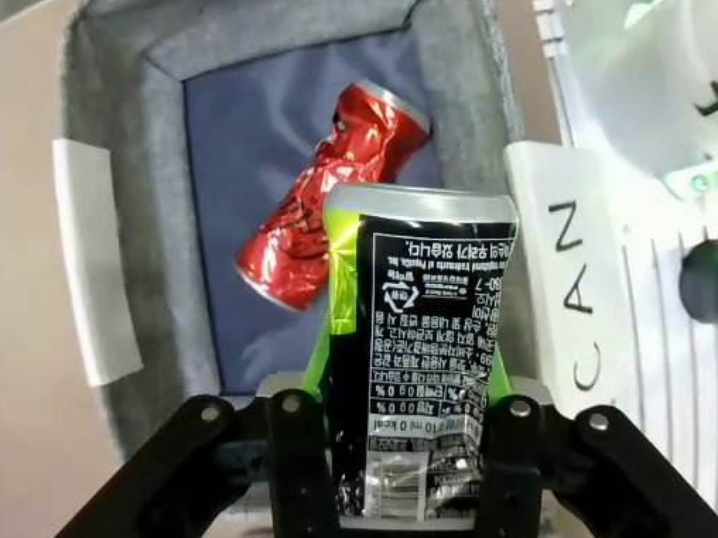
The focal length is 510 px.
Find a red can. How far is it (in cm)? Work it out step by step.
Position in the image: (378, 132)
Edges: (260, 291), (397, 97)
Size in pixels = √((397 − 260)² + (291 − 97)²) = 237 px
Actual size ≈ 12.8 cm
Distance = focal length × actual size / size in pixels = 510 × 12.8 / 237 = 27.5 cm
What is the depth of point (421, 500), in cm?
11.1
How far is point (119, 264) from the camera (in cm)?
26.3
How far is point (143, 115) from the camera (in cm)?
30.2
